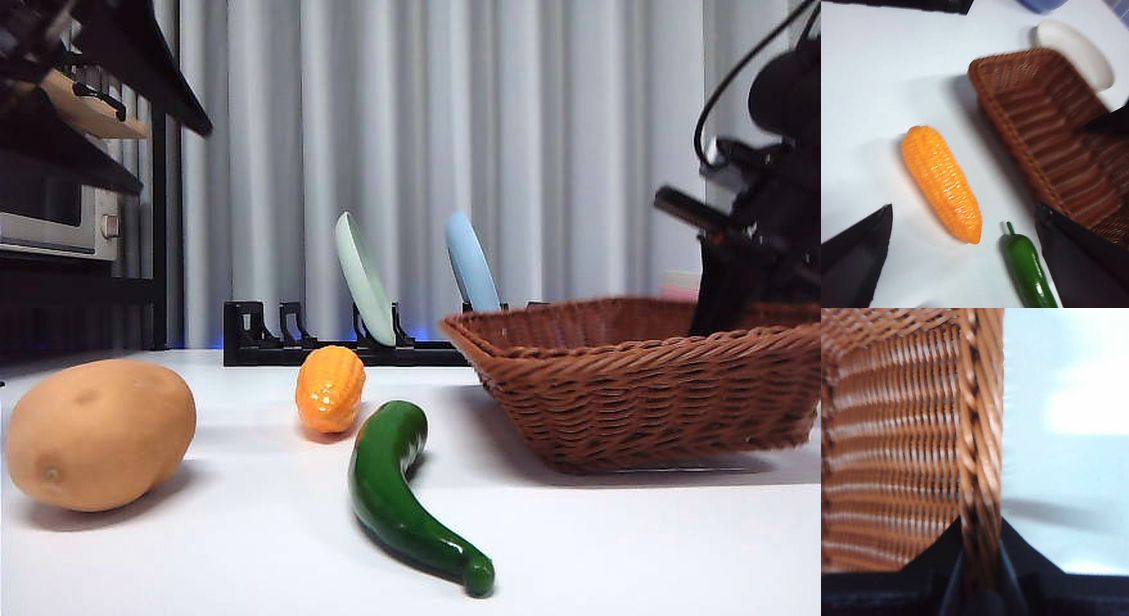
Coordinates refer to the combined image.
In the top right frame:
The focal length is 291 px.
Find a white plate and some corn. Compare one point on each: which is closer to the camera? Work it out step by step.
White plate: pixel (1075, 51), depth: about 66.4 cm
Corn: pixel (941, 180), depth: about 28.6 cm
Compare the depths: 28.6 < 66.4
Answer: corn
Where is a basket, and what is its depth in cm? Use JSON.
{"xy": [1056, 147], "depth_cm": 43.6}
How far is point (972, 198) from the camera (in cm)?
29.5
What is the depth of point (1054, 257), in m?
0.112
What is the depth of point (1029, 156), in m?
0.331
